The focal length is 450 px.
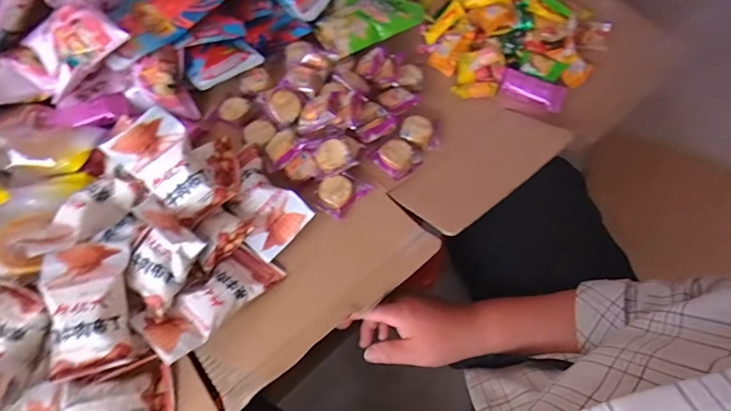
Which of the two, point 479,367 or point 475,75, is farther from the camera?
point 475,75

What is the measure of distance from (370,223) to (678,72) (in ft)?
1.794

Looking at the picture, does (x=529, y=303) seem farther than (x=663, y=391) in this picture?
Yes

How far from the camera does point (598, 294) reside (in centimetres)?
44.9

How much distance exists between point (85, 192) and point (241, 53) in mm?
278

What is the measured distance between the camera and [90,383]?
0.424 meters

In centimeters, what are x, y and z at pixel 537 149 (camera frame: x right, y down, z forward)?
(23.1, -7.5, 60.3)

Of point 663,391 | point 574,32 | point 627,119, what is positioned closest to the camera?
point 663,391

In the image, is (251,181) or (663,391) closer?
(663,391)

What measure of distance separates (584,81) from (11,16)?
76.0 cm

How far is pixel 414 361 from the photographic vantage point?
1.526 feet

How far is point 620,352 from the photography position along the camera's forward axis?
0.997 feet

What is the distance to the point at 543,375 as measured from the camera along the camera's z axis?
403mm

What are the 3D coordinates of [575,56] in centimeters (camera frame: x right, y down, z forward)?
(29.7, -21.0, 63.5)

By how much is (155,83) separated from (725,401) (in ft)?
2.060

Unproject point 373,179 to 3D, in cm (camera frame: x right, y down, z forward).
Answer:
(1.0, -3.3, 57.1)

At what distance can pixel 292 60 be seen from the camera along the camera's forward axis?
2.051ft

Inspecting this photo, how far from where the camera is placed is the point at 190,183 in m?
0.469

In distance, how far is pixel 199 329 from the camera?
1.469 ft

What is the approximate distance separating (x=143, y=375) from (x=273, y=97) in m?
0.349

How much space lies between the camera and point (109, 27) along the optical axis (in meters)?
0.525

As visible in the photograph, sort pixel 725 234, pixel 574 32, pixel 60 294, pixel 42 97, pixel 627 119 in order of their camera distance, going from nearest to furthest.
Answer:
1. pixel 60 294
2. pixel 42 97
3. pixel 574 32
4. pixel 627 119
5. pixel 725 234

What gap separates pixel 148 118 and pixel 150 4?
23.6 centimetres
